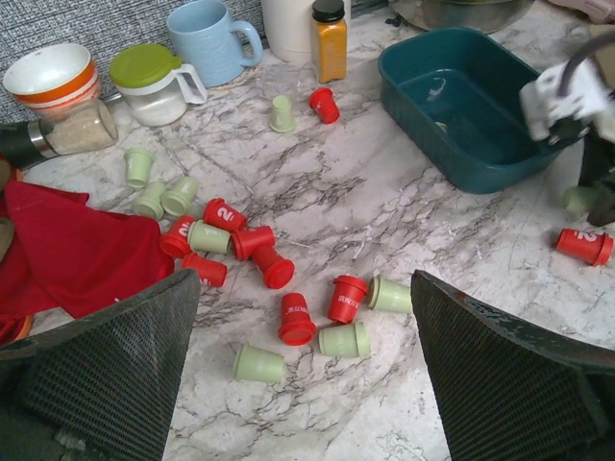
I want to know how far the spot at <554, 313> is from the camera. Roughly is fine. Say it as you would aloud. -> Fifteen inches.
For the log: distance between the spot at <177, 188> and the spot at <471, 276>? Roughly is fine. Say it as you would aloud. -> Thirteen inches.
How far is the spot at <479, 282> from me, looking through this camera? Roughly is fine. Say it as you would aloud. -> Fifteen inches.
For this image, determine the depth of the spot at <209, 361>. Roughly is fine. Say it as you would aloud. -> Fourteen inches.
